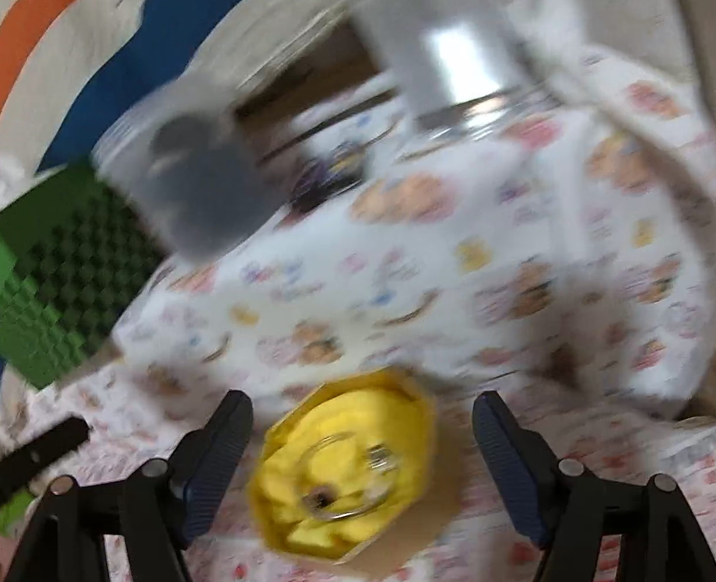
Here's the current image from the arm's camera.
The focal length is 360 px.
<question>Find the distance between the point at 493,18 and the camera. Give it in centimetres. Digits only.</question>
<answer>12.7</answer>
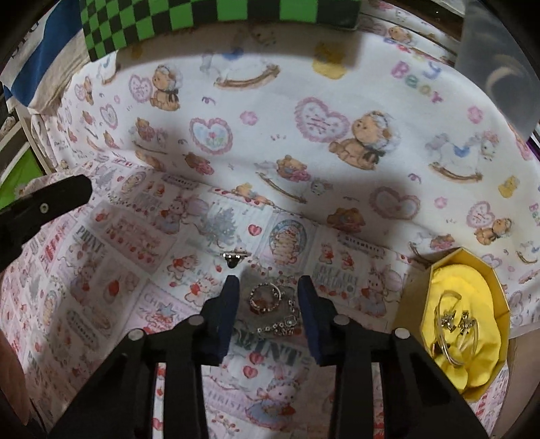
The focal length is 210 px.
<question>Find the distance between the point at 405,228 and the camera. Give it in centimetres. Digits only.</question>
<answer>12.8</answer>
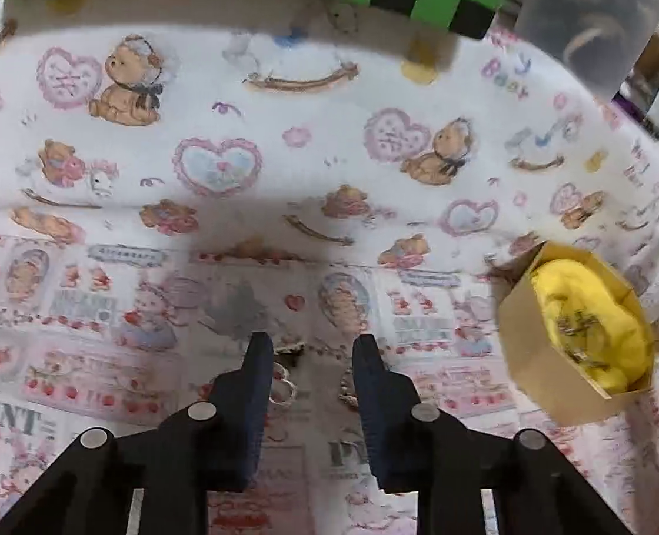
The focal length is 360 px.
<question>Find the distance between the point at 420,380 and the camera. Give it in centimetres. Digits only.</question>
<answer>17.0</answer>
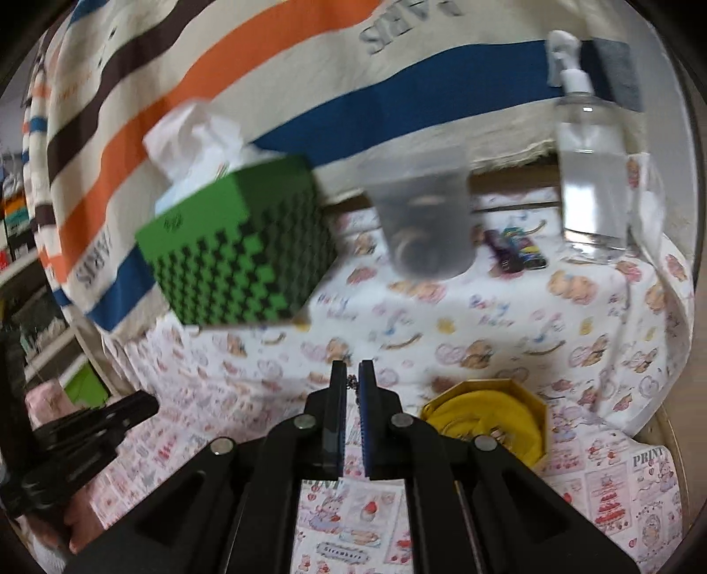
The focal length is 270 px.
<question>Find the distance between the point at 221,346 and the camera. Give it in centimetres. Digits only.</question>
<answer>31.0</answer>
